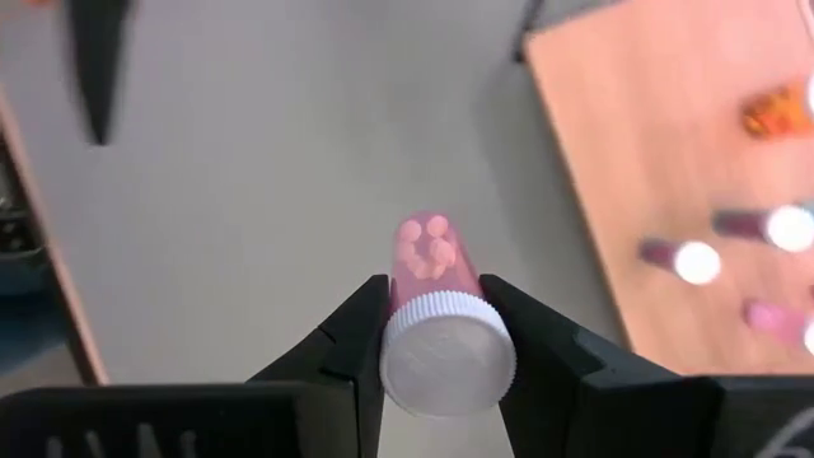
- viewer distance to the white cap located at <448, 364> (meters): 0.08
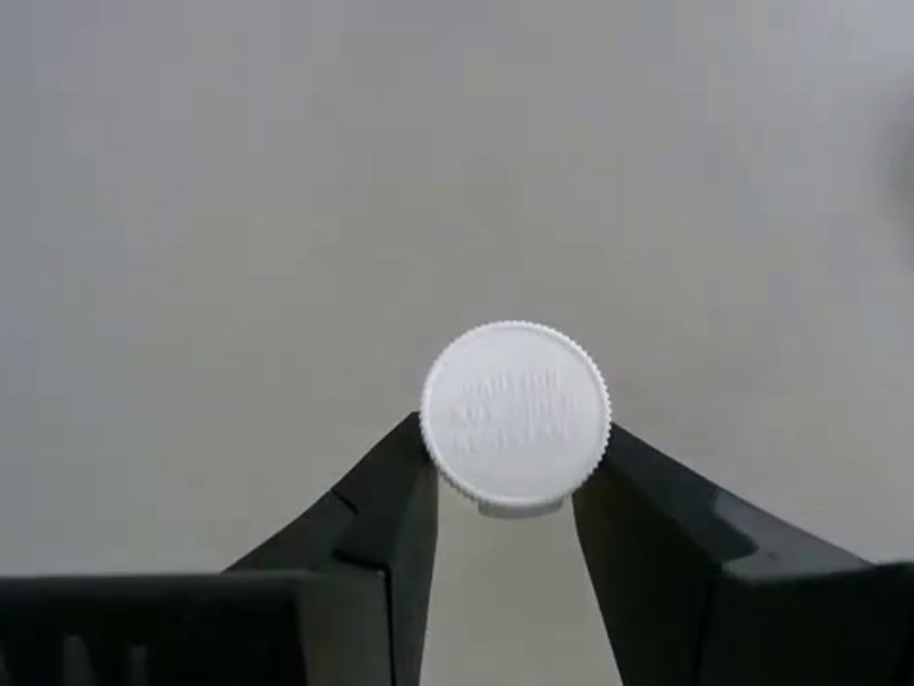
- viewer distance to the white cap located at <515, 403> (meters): 0.08
